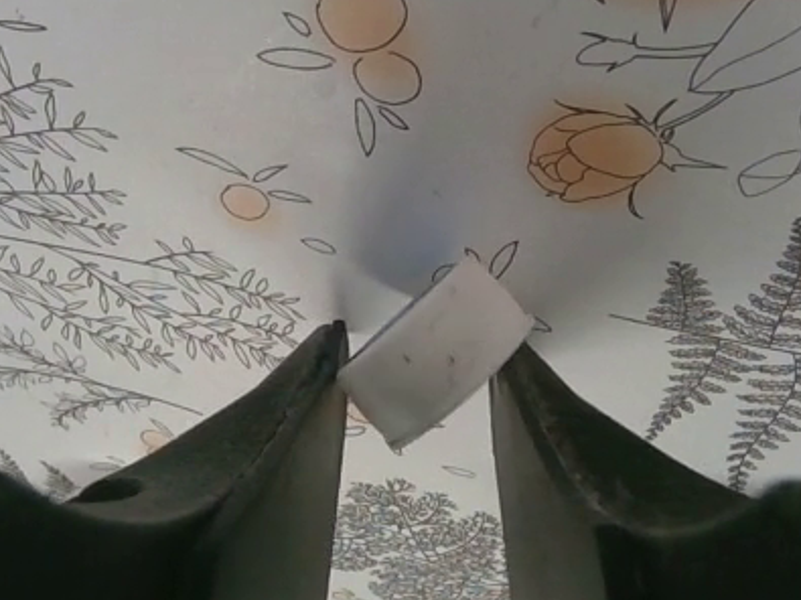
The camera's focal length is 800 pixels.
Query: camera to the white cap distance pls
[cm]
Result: I'd say 12.3 centimeters.
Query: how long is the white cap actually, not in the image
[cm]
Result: close to 3.0 centimeters
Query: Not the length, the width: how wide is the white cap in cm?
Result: Roughly 1.8 centimeters.
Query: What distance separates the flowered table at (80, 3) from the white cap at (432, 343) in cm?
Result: Best guess: 7.2 centimeters.
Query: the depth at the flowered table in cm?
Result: The depth is 11.4 centimeters.
